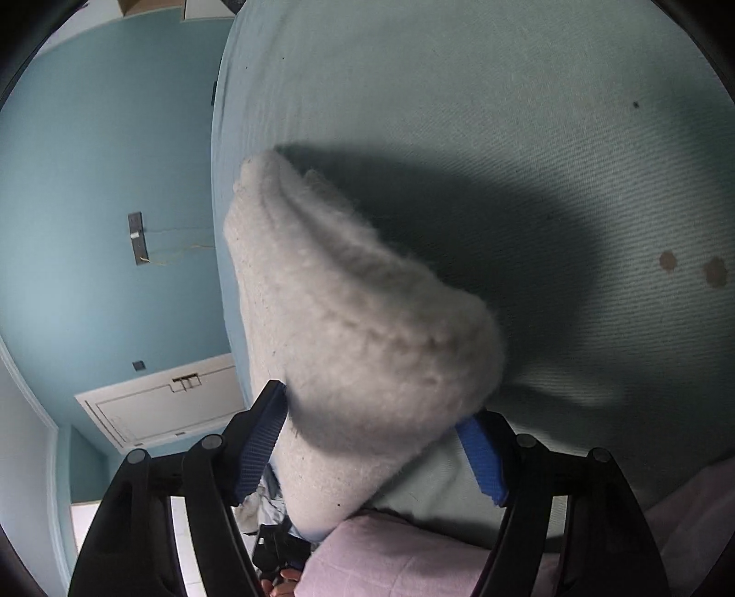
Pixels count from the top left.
Roughly how far is point 498,460 from point 156,304 in the actual scene? Tell me briefly.
Straight line: 1.96 meters.

Roughly how far is point 466,179 from point 175,416 in the actual scene? Tell me briefly.
Straight line: 2.69 meters.

Roughly how far is point 193,421 from point 172,206 in the actual scene? Tell me briefly.
Straight line: 1.84 meters.

what depth is point 466,179 at
Tell me briefly.
Point 466,179 sits about 0.08 meters away.

